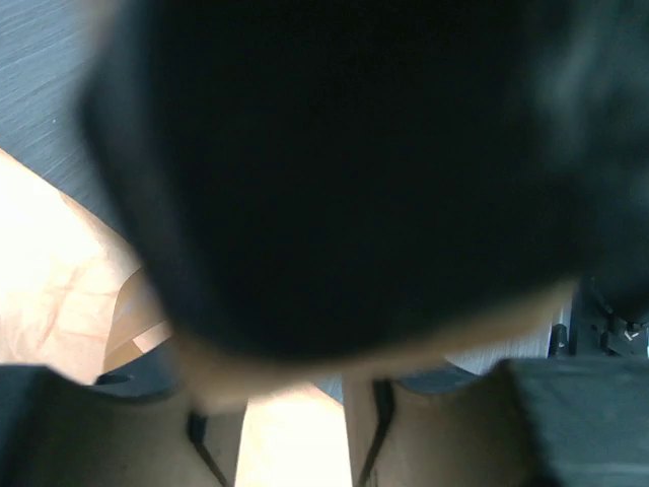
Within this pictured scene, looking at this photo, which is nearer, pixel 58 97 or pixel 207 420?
pixel 207 420

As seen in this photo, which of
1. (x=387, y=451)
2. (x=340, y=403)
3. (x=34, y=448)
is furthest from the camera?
(x=340, y=403)

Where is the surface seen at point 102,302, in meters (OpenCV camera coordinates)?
(-0.113, 0.030, 0.217)

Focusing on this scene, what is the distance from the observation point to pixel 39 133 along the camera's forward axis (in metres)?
0.32

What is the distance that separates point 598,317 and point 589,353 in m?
0.04

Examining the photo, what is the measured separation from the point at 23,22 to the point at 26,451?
469 millimetres

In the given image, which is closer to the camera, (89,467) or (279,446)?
(89,467)

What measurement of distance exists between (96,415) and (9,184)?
221 mm

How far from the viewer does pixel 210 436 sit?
2.73 inches

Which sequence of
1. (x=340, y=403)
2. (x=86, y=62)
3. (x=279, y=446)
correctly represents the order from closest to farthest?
(x=279, y=446) → (x=340, y=403) → (x=86, y=62)

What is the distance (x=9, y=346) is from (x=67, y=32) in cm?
31.9

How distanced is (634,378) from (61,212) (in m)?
0.24

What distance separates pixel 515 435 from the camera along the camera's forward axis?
3.2 cm

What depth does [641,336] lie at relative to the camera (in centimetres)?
41.2

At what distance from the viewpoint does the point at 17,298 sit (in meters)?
0.19

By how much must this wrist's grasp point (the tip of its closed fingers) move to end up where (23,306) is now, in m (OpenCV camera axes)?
(-0.129, 0.011, 0.046)

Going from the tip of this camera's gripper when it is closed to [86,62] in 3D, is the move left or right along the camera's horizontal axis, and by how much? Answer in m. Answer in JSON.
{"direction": "left", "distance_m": 0.197}

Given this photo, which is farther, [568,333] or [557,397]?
[568,333]

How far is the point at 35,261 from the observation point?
0.668 feet

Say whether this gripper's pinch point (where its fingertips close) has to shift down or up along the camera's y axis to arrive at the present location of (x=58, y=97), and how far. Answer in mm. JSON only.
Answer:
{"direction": "up", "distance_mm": 136}

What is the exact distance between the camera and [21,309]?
0.19 meters

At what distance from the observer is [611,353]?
1.291ft

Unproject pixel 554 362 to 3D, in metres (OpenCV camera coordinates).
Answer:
(0.018, 0.010, 0.036)

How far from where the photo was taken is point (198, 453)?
0.203 feet

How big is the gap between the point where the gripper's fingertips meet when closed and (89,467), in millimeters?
112

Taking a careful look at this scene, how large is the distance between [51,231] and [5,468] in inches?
8.59

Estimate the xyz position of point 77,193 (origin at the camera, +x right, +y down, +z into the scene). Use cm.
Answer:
(-17.6, -3.6, 30.2)
